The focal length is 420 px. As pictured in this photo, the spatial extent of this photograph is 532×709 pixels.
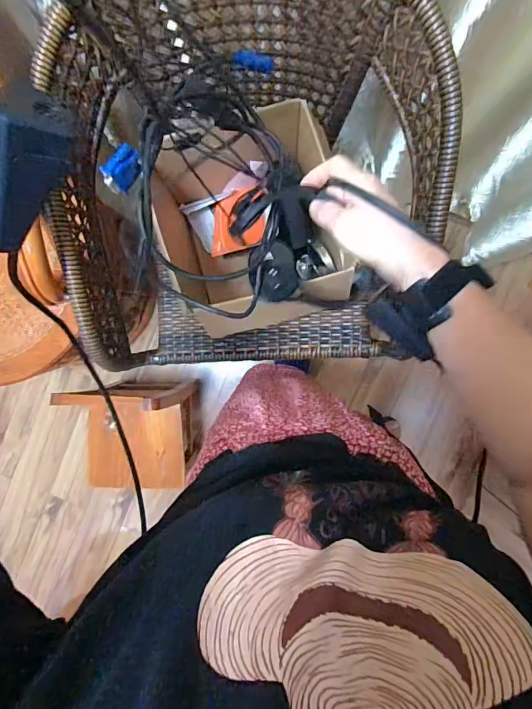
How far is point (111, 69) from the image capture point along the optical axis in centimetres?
60.8

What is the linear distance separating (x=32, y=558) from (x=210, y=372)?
782 mm

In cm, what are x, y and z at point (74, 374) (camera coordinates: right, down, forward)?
(-57.0, 5.9, 125.7)

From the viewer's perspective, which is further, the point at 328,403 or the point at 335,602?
the point at 328,403

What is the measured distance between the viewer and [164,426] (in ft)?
3.447

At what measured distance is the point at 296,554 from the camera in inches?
9.67

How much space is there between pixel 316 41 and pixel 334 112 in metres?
0.115

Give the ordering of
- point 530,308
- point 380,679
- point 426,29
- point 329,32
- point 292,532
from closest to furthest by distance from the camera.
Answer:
point 380,679
point 292,532
point 426,29
point 329,32
point 530,308

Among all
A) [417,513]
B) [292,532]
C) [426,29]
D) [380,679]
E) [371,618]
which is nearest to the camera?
[380,679]

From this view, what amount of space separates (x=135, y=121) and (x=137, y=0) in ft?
0.516

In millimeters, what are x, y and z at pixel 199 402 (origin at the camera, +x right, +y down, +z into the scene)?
(-198, 141, 1254)

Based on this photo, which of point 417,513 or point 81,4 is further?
point 81,4

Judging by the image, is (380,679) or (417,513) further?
(417,513)

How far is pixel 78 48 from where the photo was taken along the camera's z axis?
55.8cm

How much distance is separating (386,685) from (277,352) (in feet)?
2.169

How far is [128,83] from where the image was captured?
63.9 cm

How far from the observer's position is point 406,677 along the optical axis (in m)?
0.198

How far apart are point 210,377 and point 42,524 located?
2.203 ft

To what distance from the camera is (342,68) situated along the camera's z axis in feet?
2.113

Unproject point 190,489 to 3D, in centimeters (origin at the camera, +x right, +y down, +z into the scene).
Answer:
(-6.9, 12.4, 38.6)

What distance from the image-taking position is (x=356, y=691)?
0.633 feet

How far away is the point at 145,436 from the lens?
1.061 m

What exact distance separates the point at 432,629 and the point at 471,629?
0.061 ft
